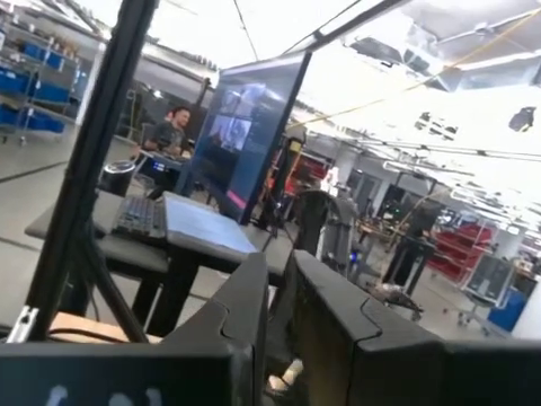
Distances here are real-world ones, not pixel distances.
Prompt: The spot at pixel column 397, row 45 to the spot at pixel column 444, row 203, how far?
Response: 2.40 m

Prompt: Which lies at a shorter distance from the camera: the spot at pixel column 272, row 245 or the spot at pixel column 417, row 94?
Response: the spot at pixel column 272, row 245

Prompt: Estimate depth: the spot at pixel column 397, row 218.
Response: 5.54 m

Prompt: Depth check: is the spot at pixel column 50, row 43 in front of the spot at pixel column 12, row 298 from the camera's point of view? (yes/no)
Response: no

Prompt: Estimate the distance from the camera to the spot at pixel column 444, row 203.
Response: 5.68 m

Prompt: How far is the spot at pixel column 397, row 45 from me, looking through this camera?
Response: 5.07 m

